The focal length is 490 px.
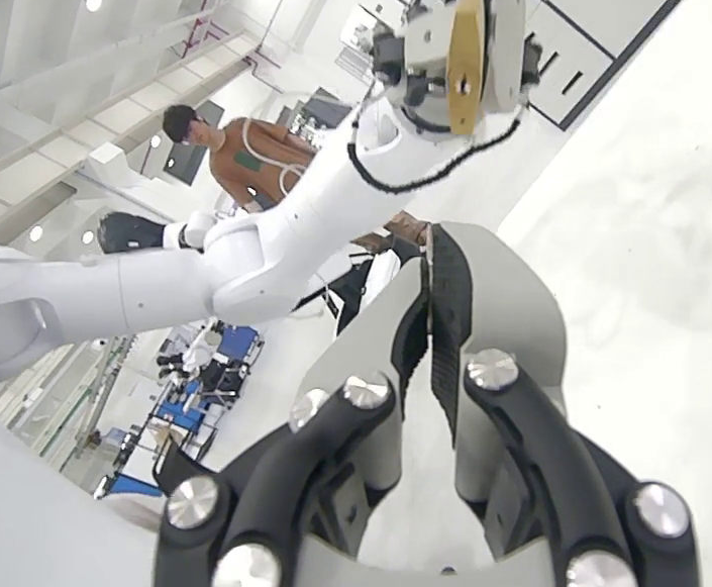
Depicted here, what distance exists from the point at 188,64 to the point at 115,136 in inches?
55.41

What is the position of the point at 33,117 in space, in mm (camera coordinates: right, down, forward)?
(-3087, -1690, 4677)

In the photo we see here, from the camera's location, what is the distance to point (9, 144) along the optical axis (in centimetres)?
463.8

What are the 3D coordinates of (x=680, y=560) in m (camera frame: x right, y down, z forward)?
(0.047, 0.039, 0.065)

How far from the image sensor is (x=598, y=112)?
20.26 inches

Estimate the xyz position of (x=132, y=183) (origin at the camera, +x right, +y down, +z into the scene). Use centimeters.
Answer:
(-243.2, -122.7, 543.9)

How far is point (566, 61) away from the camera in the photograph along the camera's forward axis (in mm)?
1986

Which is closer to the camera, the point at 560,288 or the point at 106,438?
the point at 560,288

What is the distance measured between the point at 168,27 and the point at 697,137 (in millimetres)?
6561

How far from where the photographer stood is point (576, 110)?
210.7cm

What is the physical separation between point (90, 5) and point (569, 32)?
4511 millimetres

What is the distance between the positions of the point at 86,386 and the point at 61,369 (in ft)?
1.005

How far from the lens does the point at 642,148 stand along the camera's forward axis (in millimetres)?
411

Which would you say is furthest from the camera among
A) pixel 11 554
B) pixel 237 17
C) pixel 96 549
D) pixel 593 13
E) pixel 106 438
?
pixel 237 17

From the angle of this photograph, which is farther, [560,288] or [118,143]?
[118,143]

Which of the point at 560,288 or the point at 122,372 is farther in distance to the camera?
the point at 122,372

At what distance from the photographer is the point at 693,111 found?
36.6 centimetres

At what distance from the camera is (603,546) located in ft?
0.217

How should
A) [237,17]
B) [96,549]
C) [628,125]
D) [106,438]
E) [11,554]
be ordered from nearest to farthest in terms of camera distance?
[11,554] < [96,549] < [628,125] < [106,438] < [237,17]

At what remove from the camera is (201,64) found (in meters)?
6.032

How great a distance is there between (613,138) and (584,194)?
0.066 meters

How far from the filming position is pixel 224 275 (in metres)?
0.583

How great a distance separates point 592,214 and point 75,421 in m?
5.702
